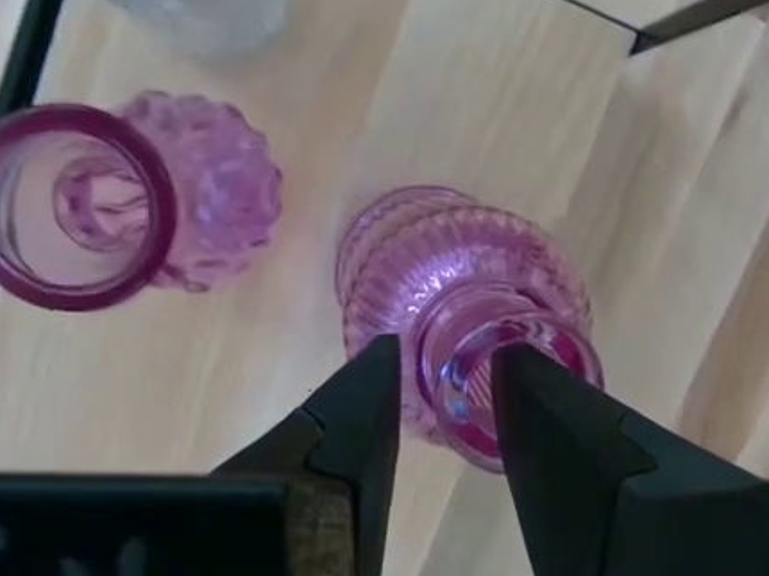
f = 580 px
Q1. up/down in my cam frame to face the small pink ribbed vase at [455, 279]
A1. up

